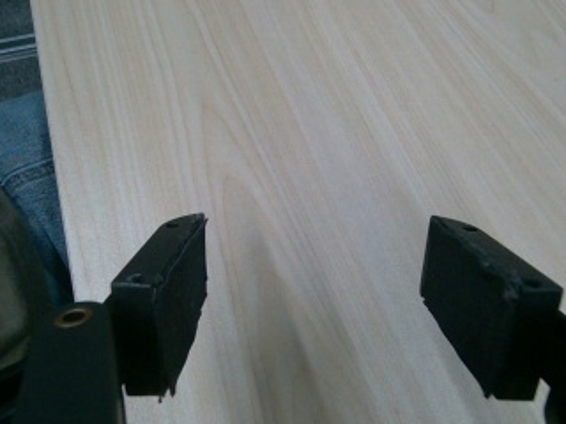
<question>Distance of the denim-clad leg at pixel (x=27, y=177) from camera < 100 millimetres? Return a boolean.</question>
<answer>False</answer>
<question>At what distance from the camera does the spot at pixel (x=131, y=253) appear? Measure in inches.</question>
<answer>About 5.8 inches from the camera.</answer>
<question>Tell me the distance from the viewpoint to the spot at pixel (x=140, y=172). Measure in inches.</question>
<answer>Depth: 6.4 inches.</answer>
